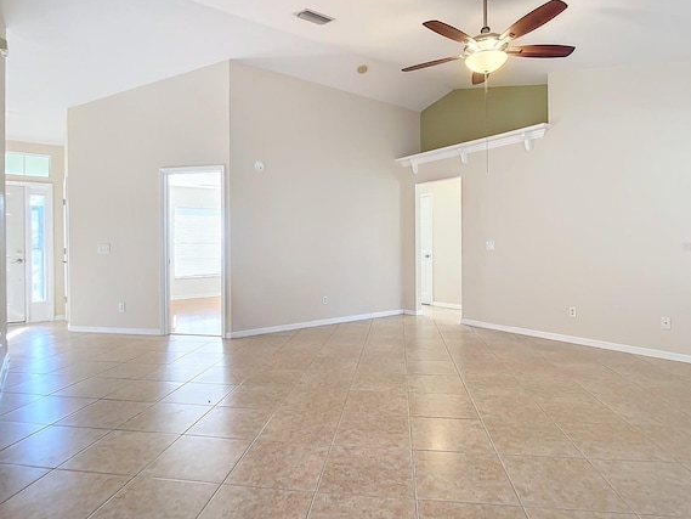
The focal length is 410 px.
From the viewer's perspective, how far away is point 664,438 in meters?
2.46

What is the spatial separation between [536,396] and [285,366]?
7.02ft

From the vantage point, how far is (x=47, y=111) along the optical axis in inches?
211

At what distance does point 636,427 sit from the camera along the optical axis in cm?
259

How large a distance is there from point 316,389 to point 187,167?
10.8ft

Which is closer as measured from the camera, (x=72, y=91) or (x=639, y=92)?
(x=639, y=92)

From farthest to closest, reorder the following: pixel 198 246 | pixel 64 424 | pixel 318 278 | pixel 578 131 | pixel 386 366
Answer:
1. pixel 198 246
2. pixel 318 278
3. pixel 578 131
4. pixel 386 366
5. pixel 64 424

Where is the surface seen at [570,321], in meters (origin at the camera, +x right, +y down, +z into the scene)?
(2.61, 0.72, 4.79)

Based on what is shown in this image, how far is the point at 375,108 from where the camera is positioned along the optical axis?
6290 millimetres

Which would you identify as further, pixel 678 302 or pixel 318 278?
pixel 318 278

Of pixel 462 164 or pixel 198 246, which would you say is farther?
pixel 198 246

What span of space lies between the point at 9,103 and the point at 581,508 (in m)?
6.98

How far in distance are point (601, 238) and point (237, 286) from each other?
421 cm

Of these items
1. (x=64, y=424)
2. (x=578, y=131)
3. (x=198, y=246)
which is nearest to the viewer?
(x=64, y=424)

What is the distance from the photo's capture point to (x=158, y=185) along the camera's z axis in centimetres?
510

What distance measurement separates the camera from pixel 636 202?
422cm

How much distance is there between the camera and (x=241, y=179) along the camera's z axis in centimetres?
497

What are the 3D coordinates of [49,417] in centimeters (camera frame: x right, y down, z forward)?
(-200, 106, 274)

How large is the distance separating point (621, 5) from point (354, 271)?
13.8 ft

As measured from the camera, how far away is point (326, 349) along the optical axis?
450cm

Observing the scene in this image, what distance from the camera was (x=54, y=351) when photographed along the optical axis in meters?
4.44

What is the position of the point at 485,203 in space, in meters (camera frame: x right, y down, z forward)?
(1.92, -0.77, 5.59)

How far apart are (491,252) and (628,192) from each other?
67.5 inches
